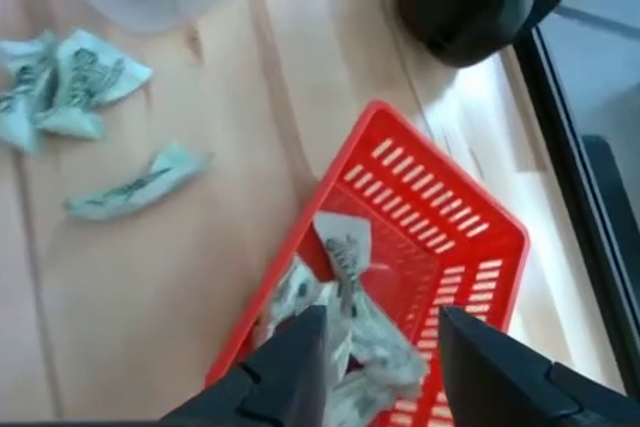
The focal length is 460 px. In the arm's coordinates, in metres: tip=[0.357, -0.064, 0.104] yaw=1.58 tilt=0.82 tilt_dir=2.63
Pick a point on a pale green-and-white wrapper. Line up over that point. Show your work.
Pale green-and-white wrapper: at (105, 205)
Where the gripper would land: (249, 366)
Offset right in the picture ~ -0.068 m
Offset up in the picture ~ 0.059 m
Picture right, in the arm's axes = (cos(yaw), sin(yaw)) = (cos(1.58), sin(1.58)) = (-0.009, 1.000)
Picture up, in the arm's axes = (-sin(yaw), cos(yaw)) = (-1.000, -0.009)
Move = offset right * picture right + offset up * picture up = -0.068 * (-0.009, 1.000) + 0.059 * (-1.000, -0.009) = (-0.058, -0.069) m
Goal = tip + move = (0.357, -0.064) + (-0.058, -0.069) = (0.299, -0.133) m
Length of the move = sqrt((-0.058)**2 + (-0.069)**2) = 0.090 m
Already lined up (within 0.02 m)? 0.090 >= 0.02, so no
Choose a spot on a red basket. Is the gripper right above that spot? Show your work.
Red basket: at (451, 241)
Where the gripper would land: (249, 366)
Offset right in the picture ~ 0.107 m
Offset up in the picture ~ 0.073 m
Picture right, in the arm's axes = (cos(yaw), sin(yaw)) = (cos(1.58), sin(1.58)) = (-0.009, 1.000)
Picture up, in the arm's axes = (-sin(yaw), cos(yaw)) = (-1.000, -0.009)
Move = offset right * picture right + offset up * picture up = 0.107 * (-0.009, 1.000) + 0.073 * (-1.000, -0.009) = (-0.074, 0.106) m
Goal = tip + move = (0.357, -0.064) + (-0.074, 0.106) = (0.283, 0.042) m
Length of the move = sqrt((-0.074)**2 + 0.106**2) = 0.129 m
Lined up (within 0.02 m)? 0.129 >= 0.02, so no
